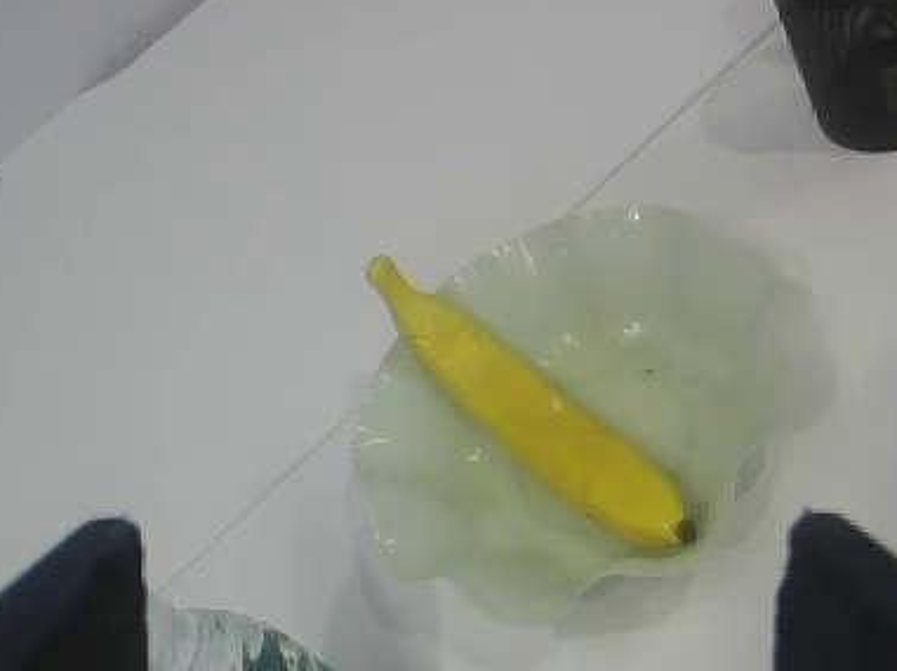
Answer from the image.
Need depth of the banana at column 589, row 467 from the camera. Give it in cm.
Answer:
Approx. 51.9cm
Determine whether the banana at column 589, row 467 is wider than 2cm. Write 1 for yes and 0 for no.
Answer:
1
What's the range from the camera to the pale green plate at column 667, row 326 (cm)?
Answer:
Approx. 57.9cm
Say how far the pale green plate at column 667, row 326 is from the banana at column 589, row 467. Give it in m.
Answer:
Approx. 0.099m
